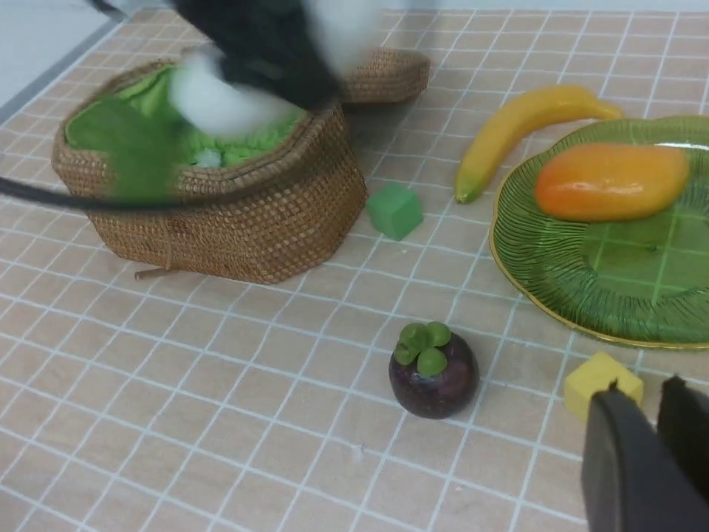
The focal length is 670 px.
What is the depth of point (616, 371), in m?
0.435
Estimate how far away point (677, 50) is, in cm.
71.9
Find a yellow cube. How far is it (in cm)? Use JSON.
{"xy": [600, 376], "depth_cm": 43.5}
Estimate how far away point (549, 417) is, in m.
0.462
